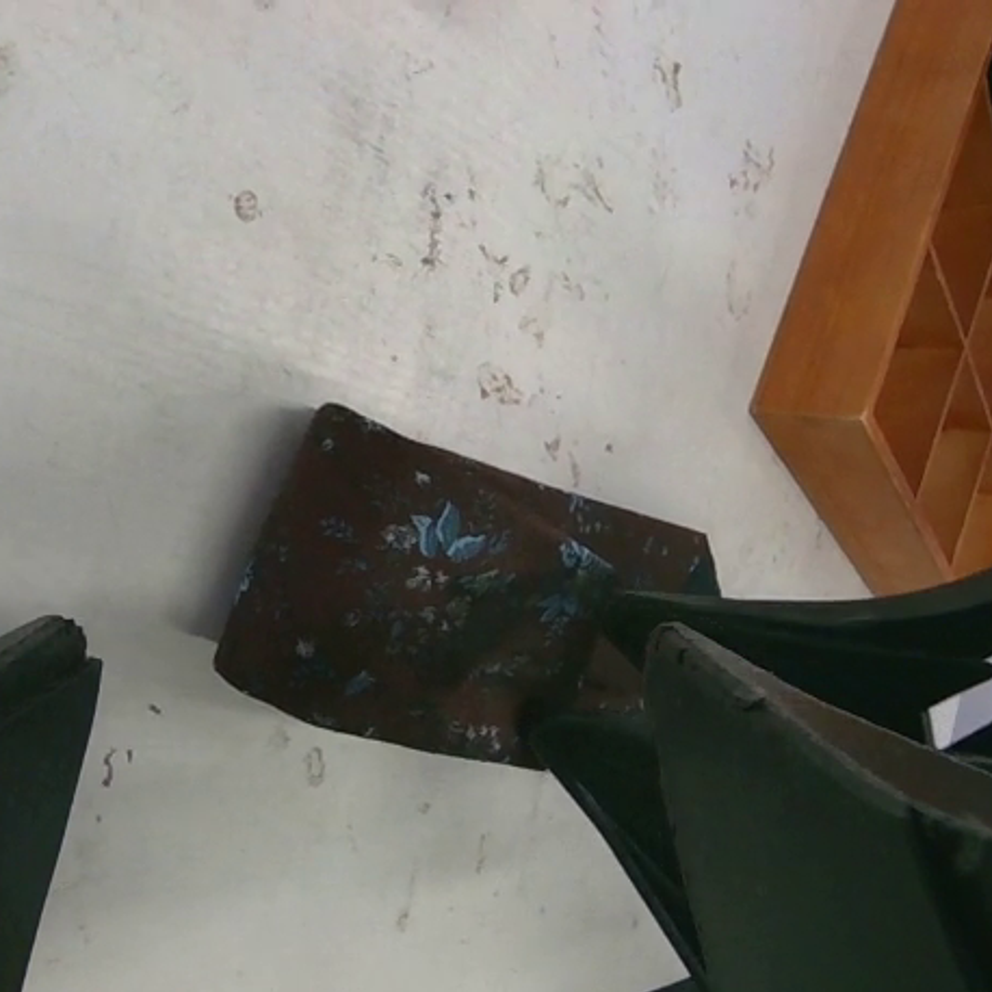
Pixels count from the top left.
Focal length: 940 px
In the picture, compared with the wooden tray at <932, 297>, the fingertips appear lower.
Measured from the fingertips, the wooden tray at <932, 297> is 385 mm away.
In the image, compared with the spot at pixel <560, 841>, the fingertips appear higher.
